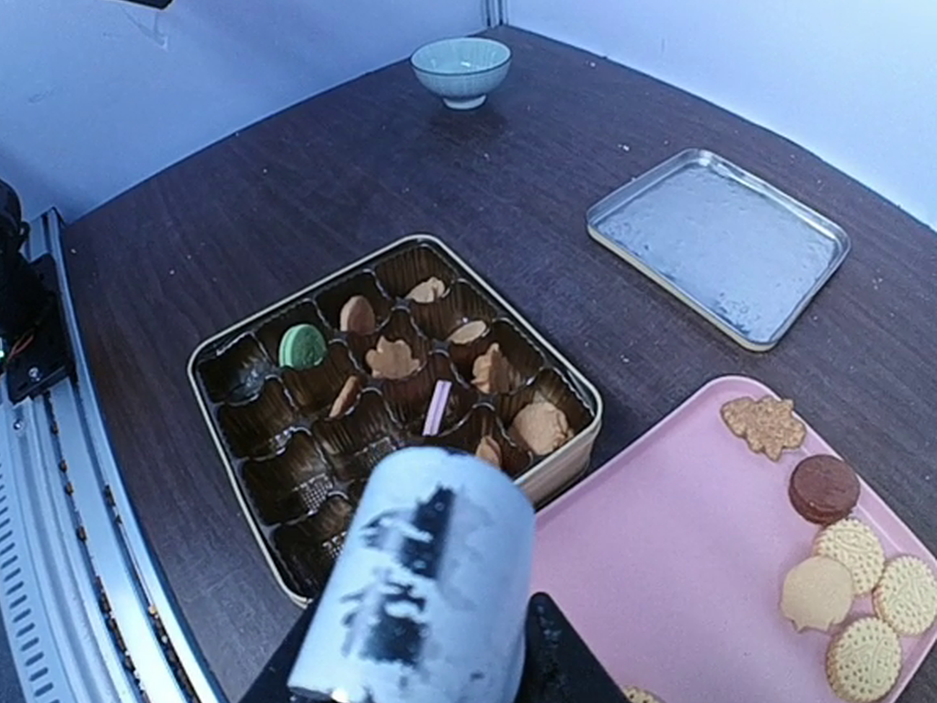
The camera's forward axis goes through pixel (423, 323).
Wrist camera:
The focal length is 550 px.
Tell me where the tan cookie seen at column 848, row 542 is, measured from the fingertips: x, y, z in metres, camera axes x right, y down, z forward. (0.236, 0.068, 0.137)
